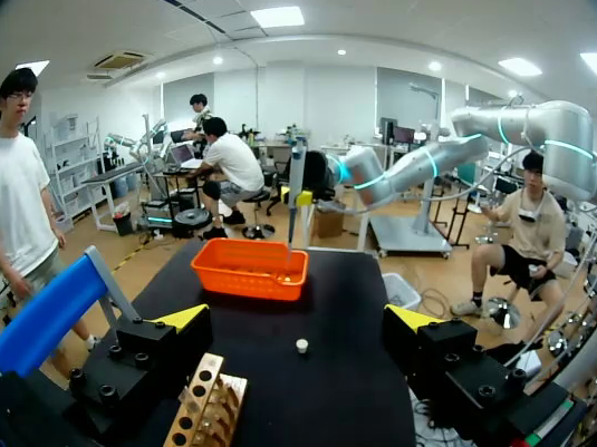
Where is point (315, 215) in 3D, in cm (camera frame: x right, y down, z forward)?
(17.8, -8.2, 250.9)

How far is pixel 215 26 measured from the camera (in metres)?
2.19

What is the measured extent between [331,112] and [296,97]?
833 mm

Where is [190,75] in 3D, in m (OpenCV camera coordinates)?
(-2.579, -3.561, 4.429)

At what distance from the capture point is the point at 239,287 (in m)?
0.57

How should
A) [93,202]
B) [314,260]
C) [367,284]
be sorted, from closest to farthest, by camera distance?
[367,284], [314,260], [93,202]

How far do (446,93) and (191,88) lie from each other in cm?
626.7

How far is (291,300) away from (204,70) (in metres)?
5.64

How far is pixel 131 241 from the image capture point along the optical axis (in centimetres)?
233.9

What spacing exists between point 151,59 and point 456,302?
5417 mm

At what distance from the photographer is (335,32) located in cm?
266.8

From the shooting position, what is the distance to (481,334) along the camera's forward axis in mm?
1143

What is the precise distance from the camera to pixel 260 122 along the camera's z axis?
198.55 inches

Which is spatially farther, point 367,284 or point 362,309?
point 367,284

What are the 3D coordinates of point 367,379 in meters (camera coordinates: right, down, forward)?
(0.133, 0.298, 0.367)

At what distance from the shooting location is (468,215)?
10.227 feet

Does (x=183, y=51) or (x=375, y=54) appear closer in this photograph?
(x=183, y=51)

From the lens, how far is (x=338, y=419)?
0.29 meters

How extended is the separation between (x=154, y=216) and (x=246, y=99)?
11.997 ft

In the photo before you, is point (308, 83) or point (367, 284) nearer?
point (367, 284)

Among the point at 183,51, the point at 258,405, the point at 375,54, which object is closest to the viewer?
the point at 258,405

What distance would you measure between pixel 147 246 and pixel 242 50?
3507 mm

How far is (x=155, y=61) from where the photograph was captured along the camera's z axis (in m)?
2.94
